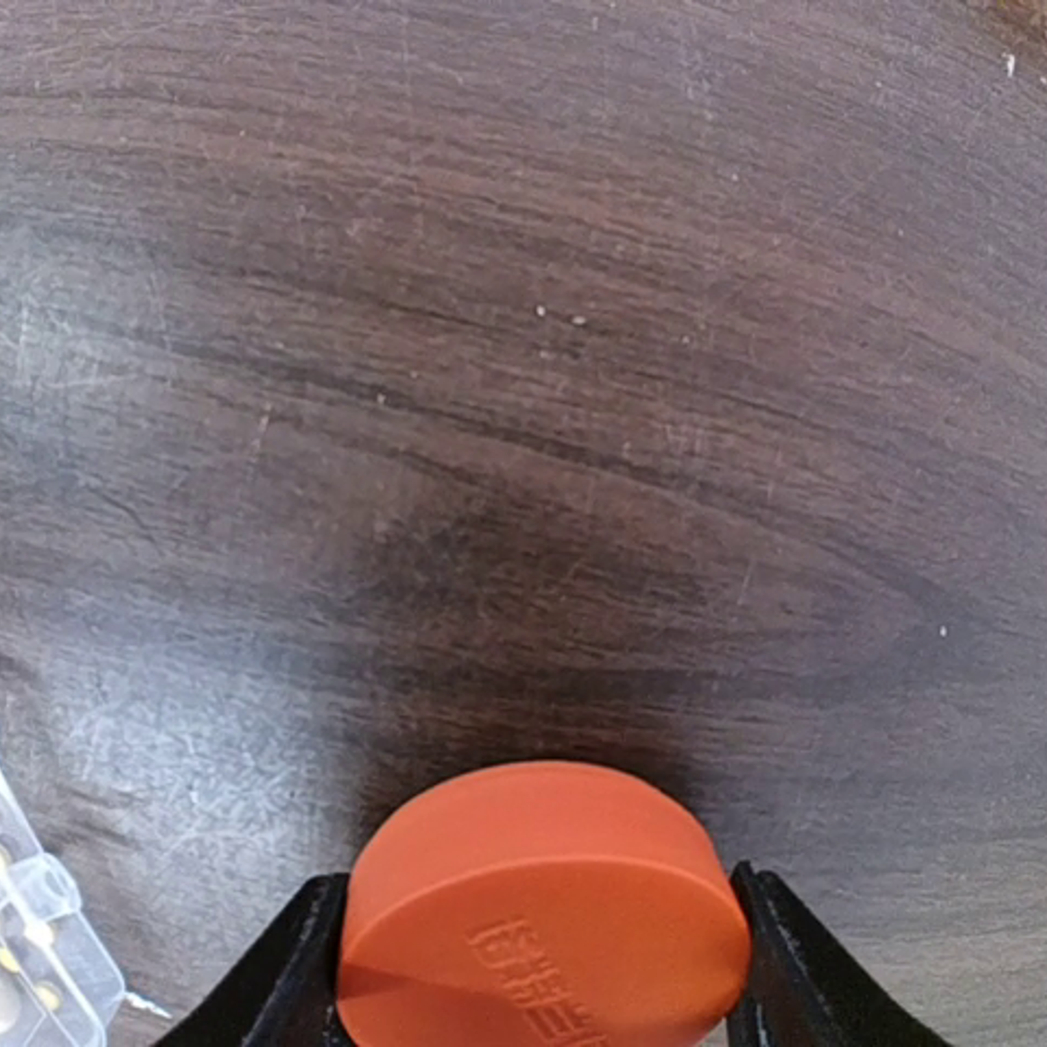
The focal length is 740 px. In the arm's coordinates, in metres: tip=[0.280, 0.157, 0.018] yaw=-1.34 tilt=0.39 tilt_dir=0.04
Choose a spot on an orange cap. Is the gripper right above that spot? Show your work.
Orange cap: at (537, 904)
Where the gripper would land: (544, 914)
Gap right in the image ≈ -0.003 m
Gap up in the image ≈ 0.015 m
Image right, in the arm's axes = (cos(yaw), sin(yaw)) = (cos(-1.34), sin(-1.34)) = (0.229, -0.973)
Image up, in the arm's axes = (-sin(yaw), cos(yaw)) = (0.973, 0.229)
Move = gap right × image right + gap up × image up = -0.003 × (0.229, -0.973) + 0.015 × (0.973, 0.229) = (0.014, 0.006) m
New position = tip + move = (0.280, 0.157) + (0.014, 0.006) = (0.294, 0.163) m
Length of the move = √(0.014² + 0.006²) = 0.015 m
Lined up (within 0.02 m)? 0.015 < 0.02, so yes
